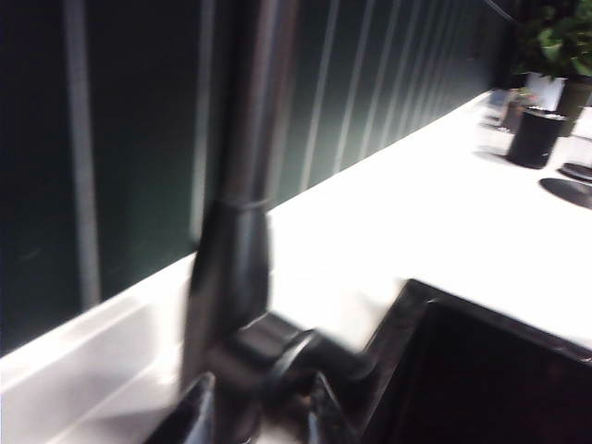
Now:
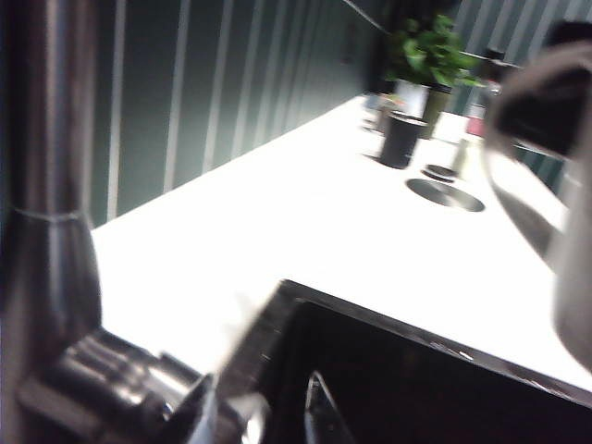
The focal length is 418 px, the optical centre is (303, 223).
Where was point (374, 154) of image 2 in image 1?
[502, 153]
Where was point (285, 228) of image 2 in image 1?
[410, 229]
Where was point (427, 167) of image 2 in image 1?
[565, 166]
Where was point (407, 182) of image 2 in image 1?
[541, 182]
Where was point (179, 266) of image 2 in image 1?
[312, 260]
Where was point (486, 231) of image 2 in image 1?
out of view
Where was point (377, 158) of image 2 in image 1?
[507, 157]
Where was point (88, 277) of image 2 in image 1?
[266, 259]
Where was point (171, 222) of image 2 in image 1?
[306, 218]
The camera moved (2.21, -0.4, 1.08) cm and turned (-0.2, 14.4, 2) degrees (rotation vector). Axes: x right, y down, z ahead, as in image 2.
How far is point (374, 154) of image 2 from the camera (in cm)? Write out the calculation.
In image 1: (502, 153)
Lens distortion: small
Without the rotation = (502, 153) rotated by (0.2, -14.4, -2) degrees = (382, 152)
Parallax in x = 382 - 374 = 8 px, too small to triangulate
Depth by eye: about 101.2 cm
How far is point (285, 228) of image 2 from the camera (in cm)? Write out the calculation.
In image 1: (410, 229)
Lens distortion: small
Without the rotation = (410, 229) rotated by (0.2, -14.4, -2) degrees = (303, 226)
Parallax in x = 303 - 285 = 18 px
Pixels from centre = 303 - 303 = 0 px
Depth = (focal length * move right - pixels from centre * move ahead) / parallax = (418 * 2.21 - 0 * 1.08) / 18 = (923.78 - 0) / 18 = 923.78 / 18 = 51.3 cm
